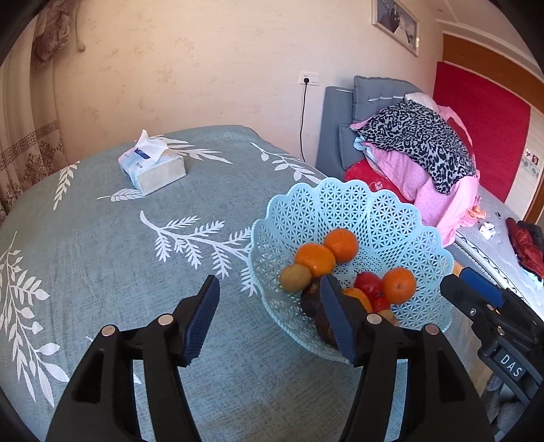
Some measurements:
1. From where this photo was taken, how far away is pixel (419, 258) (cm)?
19.9 cm.
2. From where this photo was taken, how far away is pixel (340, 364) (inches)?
5.6 in.
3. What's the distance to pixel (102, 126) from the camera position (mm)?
713 mm.
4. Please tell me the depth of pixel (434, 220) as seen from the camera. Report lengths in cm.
89.9 cm.
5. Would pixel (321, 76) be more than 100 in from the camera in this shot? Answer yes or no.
No.
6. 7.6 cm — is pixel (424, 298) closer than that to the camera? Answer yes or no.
No.
